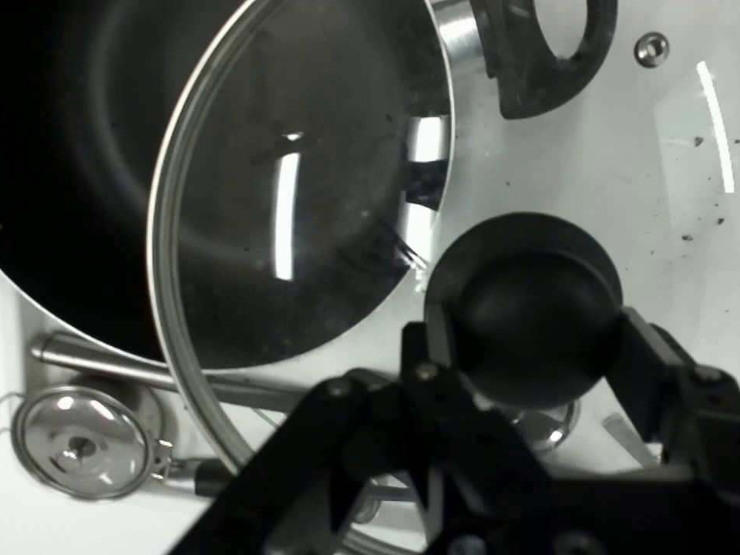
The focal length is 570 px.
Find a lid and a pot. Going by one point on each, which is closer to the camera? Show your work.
Lid: at (81, 444), depth ≈ 45.0 cm
Pot: at (57, 114), depth ≈ 35.9 cm
Depths: 35.9 < 45.0
Answer: pot
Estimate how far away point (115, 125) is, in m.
0.377
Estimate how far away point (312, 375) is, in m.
0.426
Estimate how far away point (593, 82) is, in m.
0.351
